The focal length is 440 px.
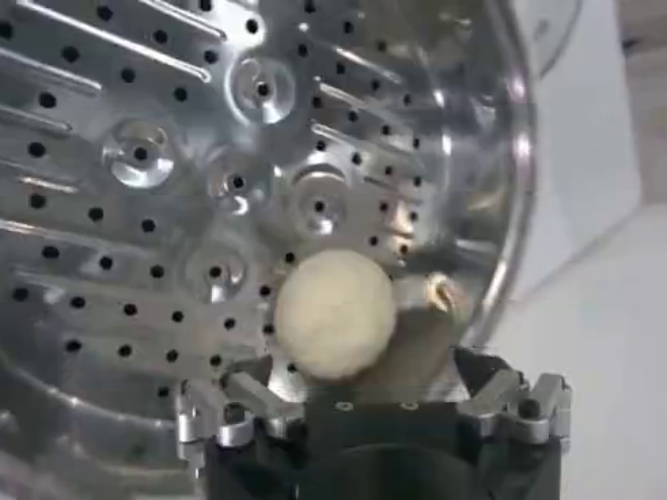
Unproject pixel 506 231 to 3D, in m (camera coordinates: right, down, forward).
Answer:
(0.097, -0.010, 0.247)

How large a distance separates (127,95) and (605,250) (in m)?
0.602

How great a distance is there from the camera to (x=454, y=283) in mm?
274

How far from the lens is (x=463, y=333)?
248 mm

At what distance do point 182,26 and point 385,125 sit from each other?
12.6 centimetres

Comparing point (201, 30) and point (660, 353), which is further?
point (660, 353)

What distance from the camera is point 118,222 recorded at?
0.225 m

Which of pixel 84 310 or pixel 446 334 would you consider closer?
pixel 84 310

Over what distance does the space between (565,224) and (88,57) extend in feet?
1.835

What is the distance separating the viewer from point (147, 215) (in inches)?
9.06

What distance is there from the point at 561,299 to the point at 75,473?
530 mm

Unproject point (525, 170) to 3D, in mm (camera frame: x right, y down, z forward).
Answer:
(103, -43, 236)

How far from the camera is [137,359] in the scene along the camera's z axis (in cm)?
24.3

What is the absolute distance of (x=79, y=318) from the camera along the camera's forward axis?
0.745ft

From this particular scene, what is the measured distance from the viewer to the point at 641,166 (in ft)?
2.382

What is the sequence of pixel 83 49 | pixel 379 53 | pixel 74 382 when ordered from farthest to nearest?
pixel 379 53 > pixel 74 382 > pixel 83 49

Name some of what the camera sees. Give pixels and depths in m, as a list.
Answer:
- tray (112, 163): 0.219 m

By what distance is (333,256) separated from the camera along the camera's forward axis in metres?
0.258
